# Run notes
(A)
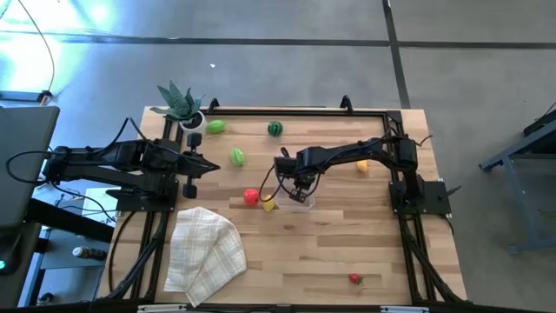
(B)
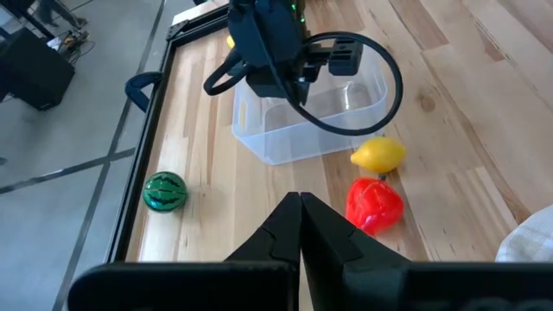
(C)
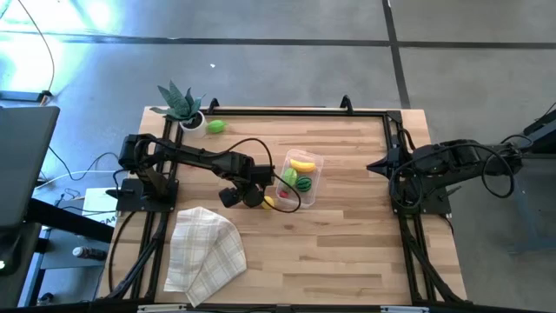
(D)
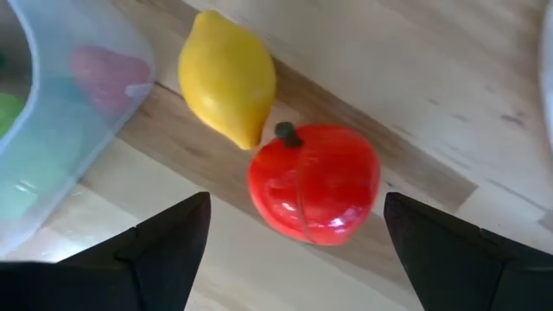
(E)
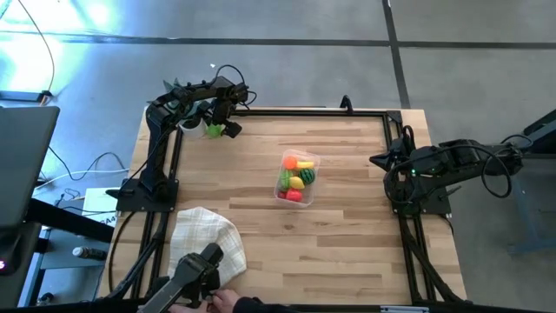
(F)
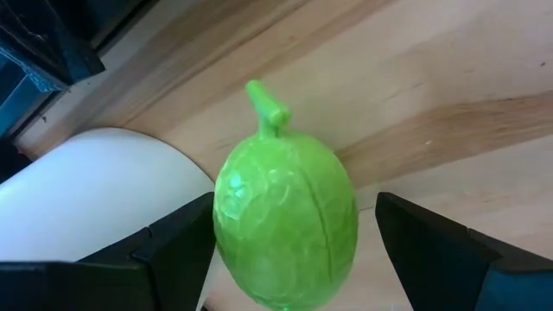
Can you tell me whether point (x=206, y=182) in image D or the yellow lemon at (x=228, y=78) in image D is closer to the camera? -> the yellow lemon at (x=228, y=78) in image D
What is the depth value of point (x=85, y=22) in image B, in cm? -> 415.9cm
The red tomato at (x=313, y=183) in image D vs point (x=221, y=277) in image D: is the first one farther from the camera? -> no
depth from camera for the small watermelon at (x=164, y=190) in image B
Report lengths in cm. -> 40.0cm
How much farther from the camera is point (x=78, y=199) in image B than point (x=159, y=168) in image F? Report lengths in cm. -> 192.2cm
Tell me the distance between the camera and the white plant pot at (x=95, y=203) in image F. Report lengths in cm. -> 9.6cm
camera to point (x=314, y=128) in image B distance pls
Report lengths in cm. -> 34.4cm
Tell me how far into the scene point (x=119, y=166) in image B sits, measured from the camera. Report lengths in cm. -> 207.3cm
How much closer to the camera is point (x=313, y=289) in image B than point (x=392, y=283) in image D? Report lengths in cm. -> 8.9cm
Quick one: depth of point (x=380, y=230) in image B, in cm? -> 29.1cm
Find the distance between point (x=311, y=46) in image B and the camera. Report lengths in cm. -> 30.6cm
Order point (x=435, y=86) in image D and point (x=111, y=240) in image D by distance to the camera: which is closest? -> point (x=111, y=240) in image D
